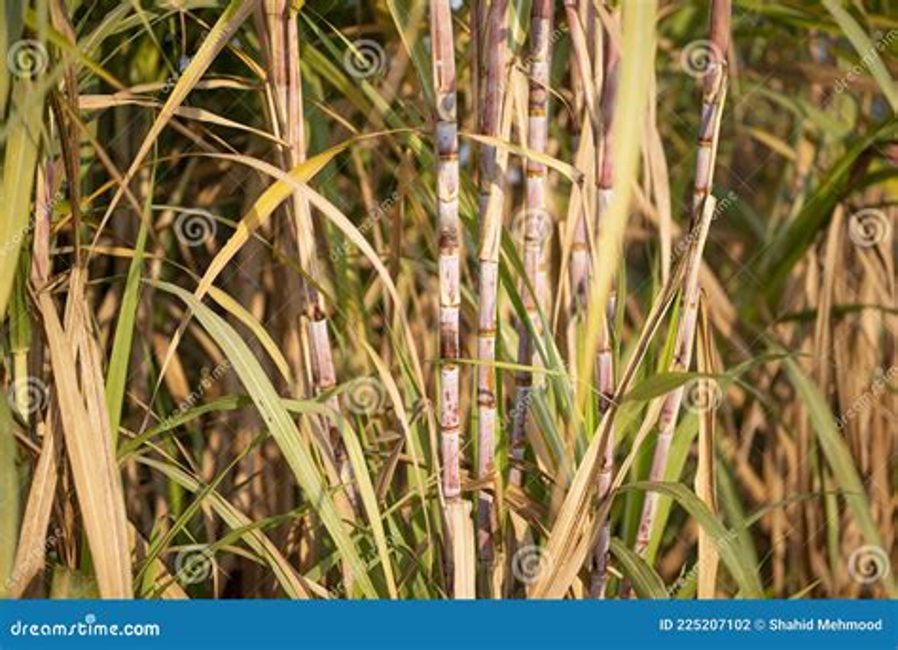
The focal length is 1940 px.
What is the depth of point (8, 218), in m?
2.692
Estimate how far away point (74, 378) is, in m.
2.783
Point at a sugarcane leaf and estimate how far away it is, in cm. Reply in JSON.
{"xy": [281, 429], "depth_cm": 287.0}
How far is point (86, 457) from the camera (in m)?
2.775
